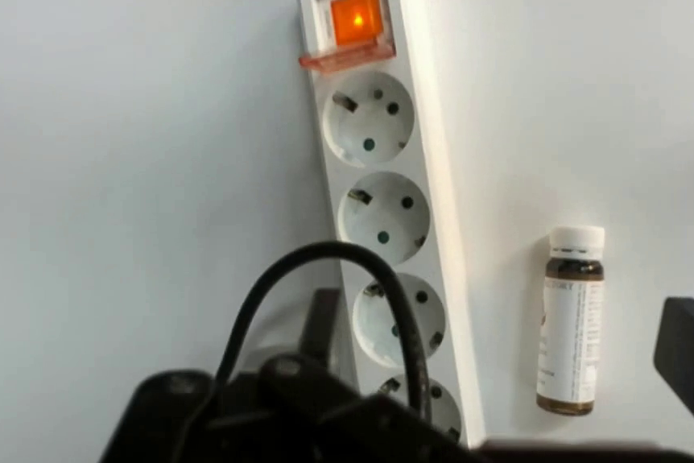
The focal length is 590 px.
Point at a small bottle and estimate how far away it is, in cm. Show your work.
Location: (572, 341)
Edges: (564, 415), (578, 227)
Apparent size = √((578 - 564)² + (415 - 227)²) = 189 px
Physical size ≈ 7.9 cm
Distance from the camera = focal length × physical size / apparent size = 590 × 7.9 / 189 = 24.7 cm
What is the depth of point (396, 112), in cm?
25.3
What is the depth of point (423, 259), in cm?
24.9
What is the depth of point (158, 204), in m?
0.326
